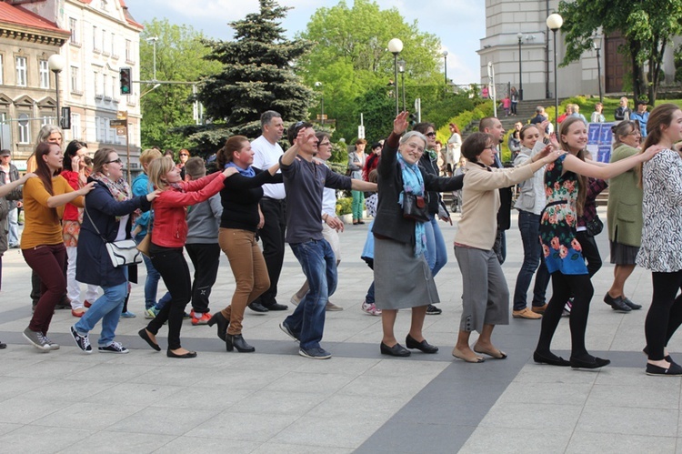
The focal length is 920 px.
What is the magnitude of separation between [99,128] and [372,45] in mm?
23192

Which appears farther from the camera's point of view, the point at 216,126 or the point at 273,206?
the point at 216,126

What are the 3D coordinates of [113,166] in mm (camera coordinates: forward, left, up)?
(8203, 2041, 546)

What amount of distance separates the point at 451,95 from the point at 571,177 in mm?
46683

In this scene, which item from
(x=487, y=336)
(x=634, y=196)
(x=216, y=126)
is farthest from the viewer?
(x=216, y=126)

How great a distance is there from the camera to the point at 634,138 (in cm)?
926

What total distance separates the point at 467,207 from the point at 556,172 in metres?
0.79

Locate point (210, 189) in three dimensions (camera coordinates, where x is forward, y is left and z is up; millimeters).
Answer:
(7621, 1086, 310)

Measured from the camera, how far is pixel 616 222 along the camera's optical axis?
9.28 metres

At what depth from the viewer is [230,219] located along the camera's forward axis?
798 centimetres

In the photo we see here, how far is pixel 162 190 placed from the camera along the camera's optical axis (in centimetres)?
793

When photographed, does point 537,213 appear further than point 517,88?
No

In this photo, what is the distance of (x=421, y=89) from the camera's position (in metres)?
57.2

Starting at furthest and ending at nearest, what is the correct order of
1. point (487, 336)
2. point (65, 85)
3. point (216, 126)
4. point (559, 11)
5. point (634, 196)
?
point (65, 85)
point (559, 11)
point (216, 126)
point (634, 196)
point (487, 336)

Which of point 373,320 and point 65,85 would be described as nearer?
point 373,320

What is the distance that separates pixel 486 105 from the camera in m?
46.6

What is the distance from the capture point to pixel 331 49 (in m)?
74.7

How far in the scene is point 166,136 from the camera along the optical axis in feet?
248

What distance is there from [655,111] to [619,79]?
144ft

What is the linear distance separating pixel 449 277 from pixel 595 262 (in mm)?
4234

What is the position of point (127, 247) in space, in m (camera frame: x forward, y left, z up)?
(8.16, 1.90, -0.18)

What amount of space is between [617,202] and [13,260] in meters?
12.2

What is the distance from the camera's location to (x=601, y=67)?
48.2 m
